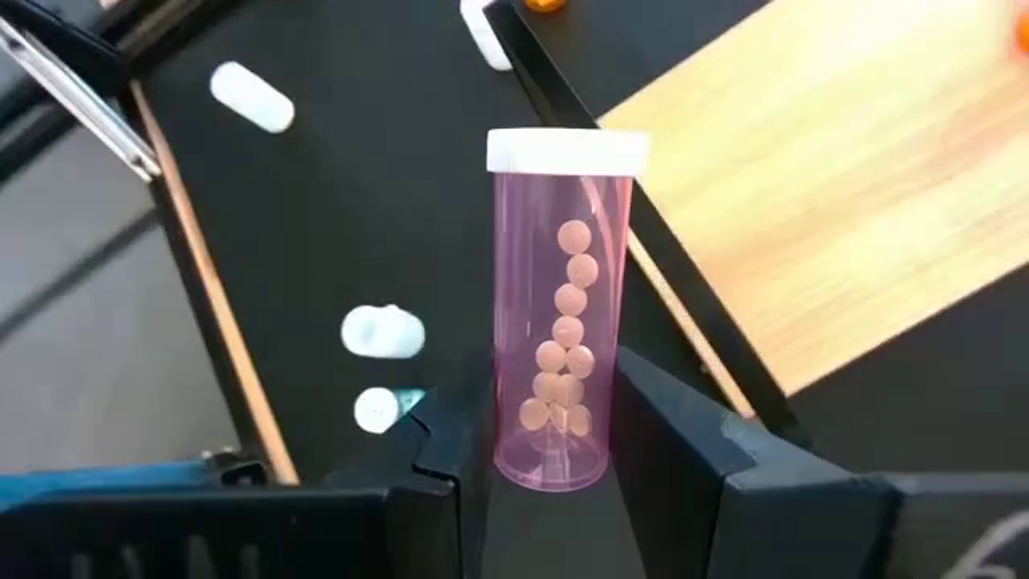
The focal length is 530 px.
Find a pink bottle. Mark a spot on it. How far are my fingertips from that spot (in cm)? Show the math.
Where the fingertips would meet: at (563, 381), depth ≈ 10.9 cm
Pink bottle: at (566, 169), depth ≈ 8.4 cm
Forward = object depth − fingertip depth = 8.4 − 10.9 = -2.5 cm
Right of the fingertips ≈ -0.2 cm
Down from the fingertips ≈ -3.8 cm
Distance = √(forward² + right² + down²) = √((-2.5)² + (-0.2)² + (-3.8)²) = 4.6 cm
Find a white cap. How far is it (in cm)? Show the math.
Position in the image: (537, 151)
Opposite edges: (487, 149), (648, 153)
Size in the image = √((648 − 487)² + (153 − 149)²) = 161 px
Real size ≈ 2.6 cm
Distance = focal length × real size / size in the image = 530 × 2.6 / 161 = 8.6 cm
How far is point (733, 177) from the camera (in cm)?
30.1
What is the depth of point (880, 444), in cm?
30.0
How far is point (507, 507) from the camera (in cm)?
34.9
